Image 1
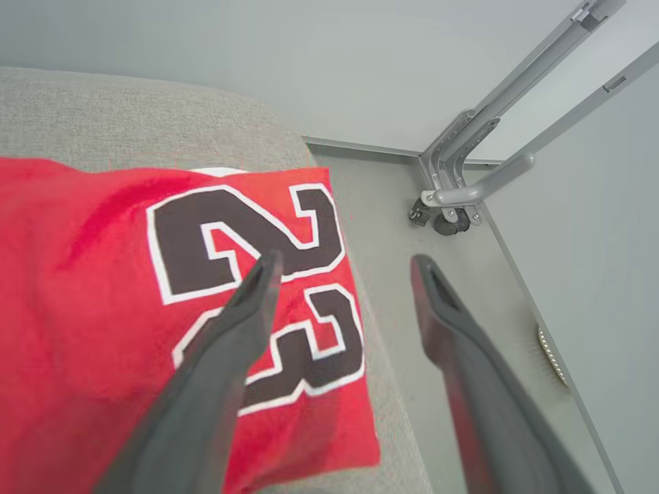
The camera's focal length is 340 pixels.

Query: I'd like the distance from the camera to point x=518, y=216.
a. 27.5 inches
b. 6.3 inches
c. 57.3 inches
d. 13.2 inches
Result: a
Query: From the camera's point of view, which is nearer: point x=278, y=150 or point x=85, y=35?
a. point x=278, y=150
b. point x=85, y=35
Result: a
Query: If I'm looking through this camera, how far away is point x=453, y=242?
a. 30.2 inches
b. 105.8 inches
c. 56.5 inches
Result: a
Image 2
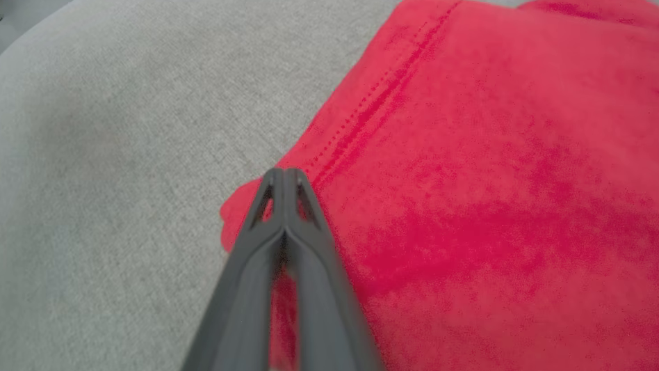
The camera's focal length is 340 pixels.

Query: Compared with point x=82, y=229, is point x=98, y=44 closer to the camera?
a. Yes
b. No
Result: b
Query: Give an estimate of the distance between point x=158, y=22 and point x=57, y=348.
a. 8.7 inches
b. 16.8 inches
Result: a
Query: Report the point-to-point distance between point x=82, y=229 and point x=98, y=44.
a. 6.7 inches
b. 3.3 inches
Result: a
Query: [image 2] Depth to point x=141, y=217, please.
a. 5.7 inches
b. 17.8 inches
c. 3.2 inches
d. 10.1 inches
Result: a
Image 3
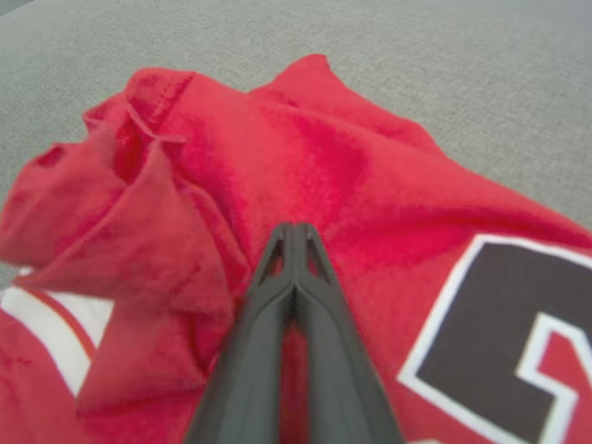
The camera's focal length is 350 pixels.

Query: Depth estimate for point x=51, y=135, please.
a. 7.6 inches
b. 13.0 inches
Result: a
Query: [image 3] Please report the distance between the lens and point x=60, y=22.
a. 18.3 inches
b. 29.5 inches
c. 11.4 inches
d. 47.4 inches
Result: c
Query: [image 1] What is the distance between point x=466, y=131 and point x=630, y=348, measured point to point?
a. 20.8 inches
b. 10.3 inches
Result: a
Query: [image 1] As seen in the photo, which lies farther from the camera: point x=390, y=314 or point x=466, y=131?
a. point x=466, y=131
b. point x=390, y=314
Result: a
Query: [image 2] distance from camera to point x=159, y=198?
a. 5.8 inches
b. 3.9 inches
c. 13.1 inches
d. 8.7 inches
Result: a
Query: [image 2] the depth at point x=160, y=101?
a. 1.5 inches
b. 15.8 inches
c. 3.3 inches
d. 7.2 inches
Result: d
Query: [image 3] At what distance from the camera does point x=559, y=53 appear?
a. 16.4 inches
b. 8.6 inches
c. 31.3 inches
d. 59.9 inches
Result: b
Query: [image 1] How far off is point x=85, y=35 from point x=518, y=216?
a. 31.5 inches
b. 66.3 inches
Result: a
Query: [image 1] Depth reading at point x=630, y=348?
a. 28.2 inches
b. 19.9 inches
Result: b
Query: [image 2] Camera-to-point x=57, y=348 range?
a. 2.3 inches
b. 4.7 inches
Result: b
